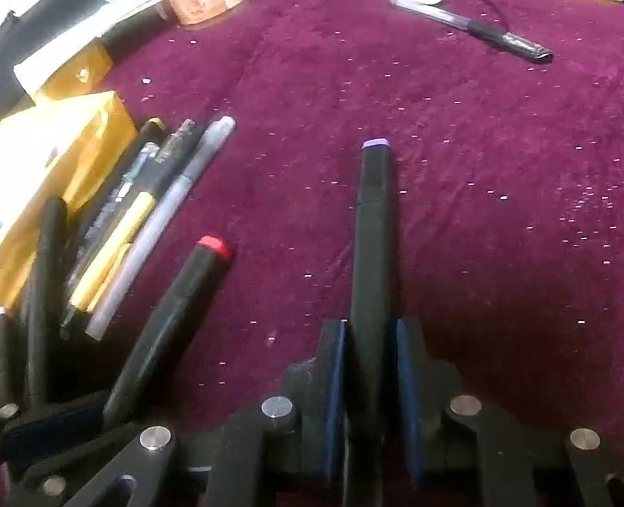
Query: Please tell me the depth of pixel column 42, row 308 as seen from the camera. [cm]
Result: 15.6
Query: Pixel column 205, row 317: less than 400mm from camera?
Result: yes
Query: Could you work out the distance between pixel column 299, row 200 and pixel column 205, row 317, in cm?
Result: 6.6
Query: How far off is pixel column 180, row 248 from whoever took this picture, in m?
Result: 0.184
